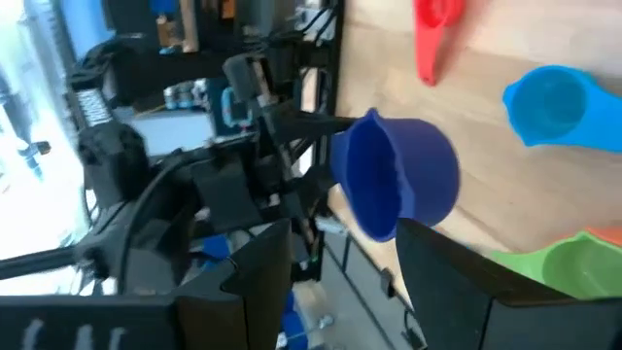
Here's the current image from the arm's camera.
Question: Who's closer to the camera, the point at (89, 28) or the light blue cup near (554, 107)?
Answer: light blue cup near (554, 107)

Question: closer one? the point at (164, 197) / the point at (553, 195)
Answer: point at (164, 197)

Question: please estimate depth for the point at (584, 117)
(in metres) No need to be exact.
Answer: 0.24

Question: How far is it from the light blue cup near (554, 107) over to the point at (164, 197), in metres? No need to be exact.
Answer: 0.35

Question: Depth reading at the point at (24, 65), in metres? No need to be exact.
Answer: 3.54

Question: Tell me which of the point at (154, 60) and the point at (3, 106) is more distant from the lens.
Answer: point at (3, 106)

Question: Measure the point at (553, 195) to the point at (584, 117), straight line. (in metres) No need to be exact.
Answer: 0.09

